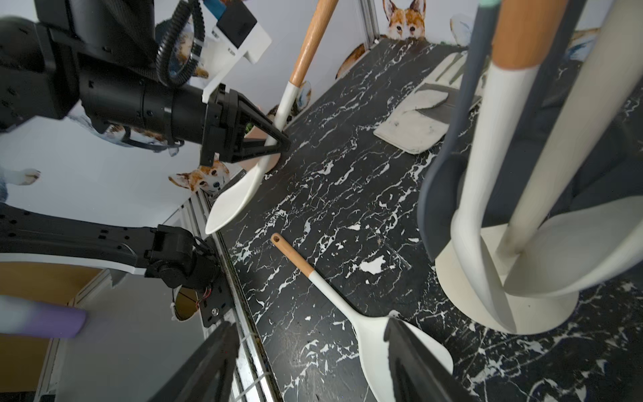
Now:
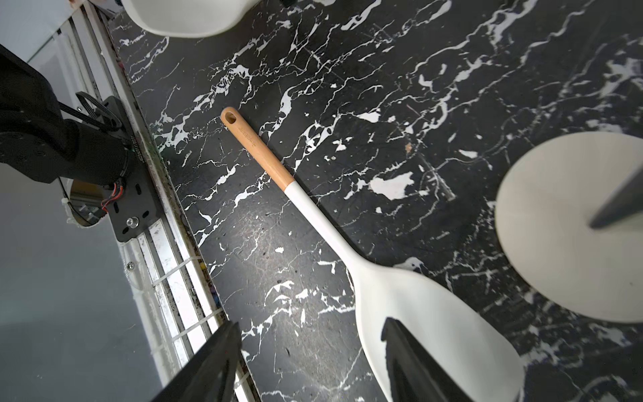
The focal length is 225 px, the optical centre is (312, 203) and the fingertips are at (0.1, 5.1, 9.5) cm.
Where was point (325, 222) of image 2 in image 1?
[335, 294]
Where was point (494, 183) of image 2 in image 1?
[433, 255]
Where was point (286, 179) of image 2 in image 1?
[309, 270]
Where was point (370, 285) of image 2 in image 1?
[367, 332]
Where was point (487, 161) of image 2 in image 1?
[425, 243]
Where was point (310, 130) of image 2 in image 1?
[322, 239]
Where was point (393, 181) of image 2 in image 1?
[373, 262]
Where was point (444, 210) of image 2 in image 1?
[407, 275]
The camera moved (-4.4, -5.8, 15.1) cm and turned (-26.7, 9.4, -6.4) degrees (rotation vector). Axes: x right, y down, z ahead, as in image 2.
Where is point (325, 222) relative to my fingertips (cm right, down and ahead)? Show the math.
Same point in image 1: (335, 294)
Lens distortion: small, but non-square pixels can throw off triangulation
Estimated depth ≈ 22.4 cm
Right of the camera ≈ 1.3 cm
Down from the camera ≈ 1.7 cm
From the fingertips = (right, down, depth) - fingertips = (1.3, 1.7, 22.4) - (0.1, 5.1, 9.5) = (1.2, -3.4, 12.9) cm
Between the fingers? no
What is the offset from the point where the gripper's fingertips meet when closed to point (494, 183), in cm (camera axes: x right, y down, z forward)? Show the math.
Same point in image 1: (433, 255)
Lens distortion: small
Without the rotation = (433, 255) rotated by (26.7, -9.4, 6.4) degrees = (388, 159)
Parallax in x = 388 - 494 = -106 px
Pixels from centre = 388 - 312 = 76 px
Depth = (focal length · move right - pixels from centre · move ahead) / parallax = (225 · (-4.4) - 76 · 15.1) / (-106) = (-990 - 1147.6) / (-106) = -2137.6 / (-106) = 20.2 cm
Right of the camera = (x - centre x) · depth / focal length = (494 - 312) · 20.2 / 225 = 16.3 cm
Down from the camera = (y - centre y) · depth / focal length = (183 - 203) · 20.2 / 225 = -1.8 cm
From the fingertips = (right, down, depth) - fingertips = (16.3, -1.8, 20.2) - (0.1, 5.1, 9.5) = (16.2, -6.9, 10.7) cm
Between the fingers? no
